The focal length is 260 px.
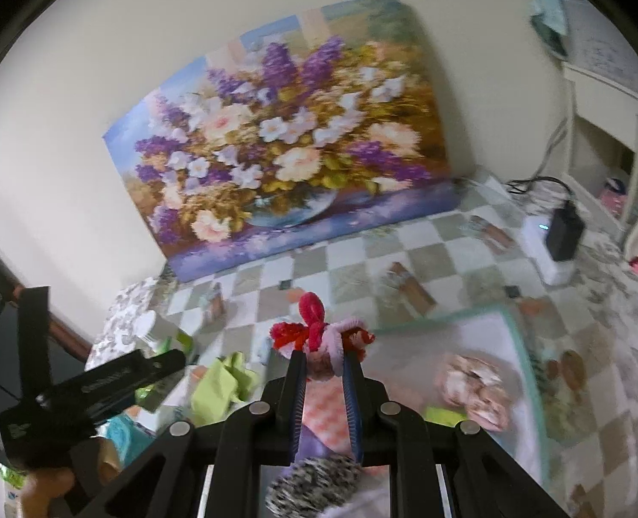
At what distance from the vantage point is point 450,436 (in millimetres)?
56

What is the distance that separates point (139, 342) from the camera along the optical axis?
0.44 meters

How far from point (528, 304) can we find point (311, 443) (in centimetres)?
31.4

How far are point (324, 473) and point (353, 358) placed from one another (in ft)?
0.54

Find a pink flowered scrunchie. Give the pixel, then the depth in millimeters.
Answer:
[474,389], 194 millimeters

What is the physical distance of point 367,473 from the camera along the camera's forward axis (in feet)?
0.63

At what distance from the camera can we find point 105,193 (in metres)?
0.51

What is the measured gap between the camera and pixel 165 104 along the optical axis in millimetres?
346

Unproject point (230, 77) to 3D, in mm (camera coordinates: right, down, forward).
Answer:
(-139, -295, 328)

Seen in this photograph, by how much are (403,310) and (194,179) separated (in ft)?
1.34

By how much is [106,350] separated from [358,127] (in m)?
0.78

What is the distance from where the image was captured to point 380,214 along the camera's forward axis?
440 mm

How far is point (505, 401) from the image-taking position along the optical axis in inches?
6.52

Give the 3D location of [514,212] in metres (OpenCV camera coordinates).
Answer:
(0.343, -0.093, 0.364)

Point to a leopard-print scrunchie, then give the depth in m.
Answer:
(312, 487), 0.169 m

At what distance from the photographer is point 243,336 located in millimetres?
382

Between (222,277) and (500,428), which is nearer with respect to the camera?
(500,428)

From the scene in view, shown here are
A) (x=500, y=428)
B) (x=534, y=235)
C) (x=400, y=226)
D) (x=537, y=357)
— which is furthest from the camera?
(x=400, y=226)

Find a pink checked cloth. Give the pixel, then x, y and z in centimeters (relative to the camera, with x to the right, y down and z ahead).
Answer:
(325, 415), at (0.6, 15.3, 22.5)

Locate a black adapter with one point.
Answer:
(564, 236)

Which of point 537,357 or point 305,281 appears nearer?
point 537,357
